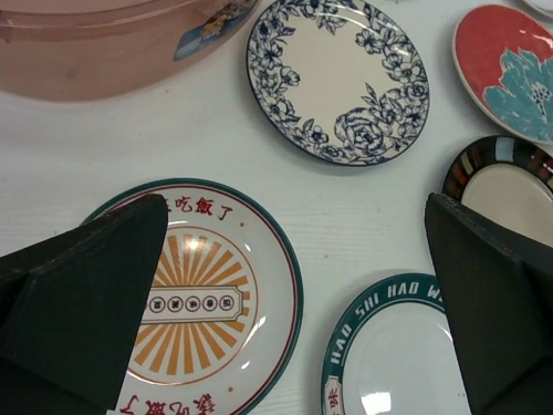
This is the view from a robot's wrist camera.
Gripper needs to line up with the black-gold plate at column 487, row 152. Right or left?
right

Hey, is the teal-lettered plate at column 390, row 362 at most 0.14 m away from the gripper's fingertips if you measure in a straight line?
no

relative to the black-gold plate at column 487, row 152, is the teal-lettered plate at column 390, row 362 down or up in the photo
down

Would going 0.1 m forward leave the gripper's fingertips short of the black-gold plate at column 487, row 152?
yes

